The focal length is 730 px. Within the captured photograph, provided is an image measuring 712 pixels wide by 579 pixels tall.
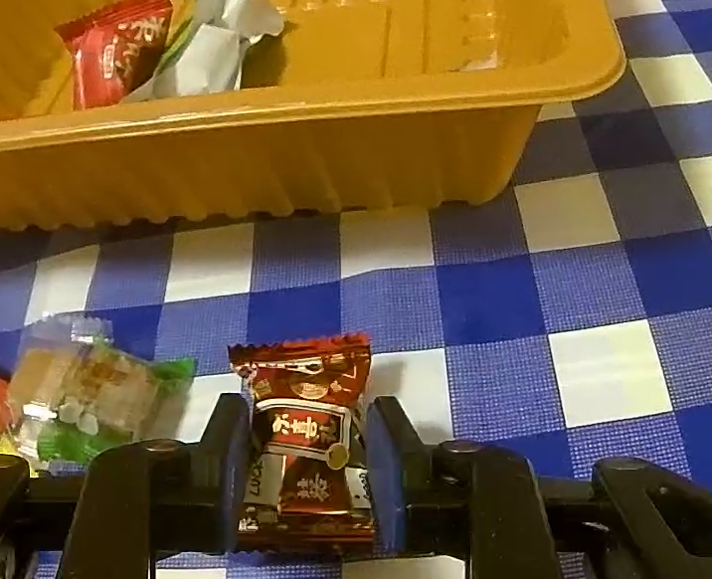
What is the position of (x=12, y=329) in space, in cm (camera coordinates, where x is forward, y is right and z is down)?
(23.3, -11.5, 1.5)

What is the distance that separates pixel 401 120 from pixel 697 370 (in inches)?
3.94

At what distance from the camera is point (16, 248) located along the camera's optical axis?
0.256 metres

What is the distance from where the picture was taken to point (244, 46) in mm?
270

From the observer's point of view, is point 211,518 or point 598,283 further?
point 598,283

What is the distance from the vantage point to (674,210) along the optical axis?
0.210 metres

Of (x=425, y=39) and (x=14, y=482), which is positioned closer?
(x=14, y=482)

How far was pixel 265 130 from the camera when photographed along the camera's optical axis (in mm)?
190

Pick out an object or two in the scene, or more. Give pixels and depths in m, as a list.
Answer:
- dark red candy [309,442]: 0.143 m
- white-and-green wrapper [214,40]: 0.266 m

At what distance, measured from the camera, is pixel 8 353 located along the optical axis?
0.744 ft

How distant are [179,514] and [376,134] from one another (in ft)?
0.413

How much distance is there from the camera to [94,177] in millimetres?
218

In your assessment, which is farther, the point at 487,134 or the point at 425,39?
the point at 425,39

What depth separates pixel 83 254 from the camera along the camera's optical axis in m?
0.245

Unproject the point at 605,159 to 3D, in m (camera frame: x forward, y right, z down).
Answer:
(0.228, 0.081, -0.041)

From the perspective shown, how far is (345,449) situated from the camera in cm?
14.3

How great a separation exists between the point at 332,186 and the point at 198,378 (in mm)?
68

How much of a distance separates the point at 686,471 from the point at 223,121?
5.47 inches
